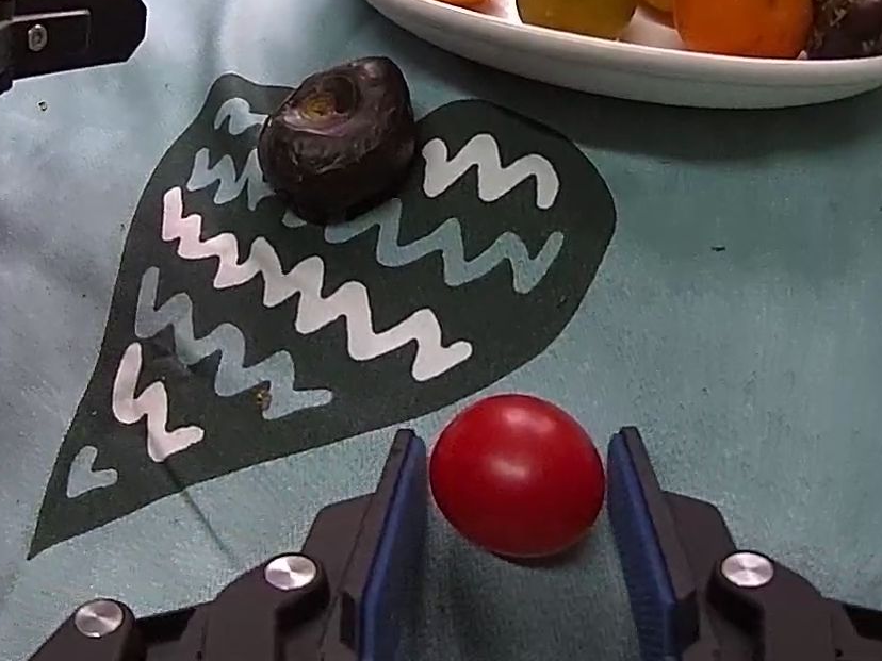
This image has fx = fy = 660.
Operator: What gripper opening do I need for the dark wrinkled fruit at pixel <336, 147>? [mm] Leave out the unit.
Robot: 43
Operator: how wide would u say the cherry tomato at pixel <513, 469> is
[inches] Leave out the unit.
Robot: 1.2
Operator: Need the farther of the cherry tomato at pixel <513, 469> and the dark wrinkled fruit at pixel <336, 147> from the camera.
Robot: dark wrinkled fruit
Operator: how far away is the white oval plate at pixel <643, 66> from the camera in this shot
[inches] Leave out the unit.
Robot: 6.0
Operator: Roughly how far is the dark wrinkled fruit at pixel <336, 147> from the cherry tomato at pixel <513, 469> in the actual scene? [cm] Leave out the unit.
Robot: 9.5
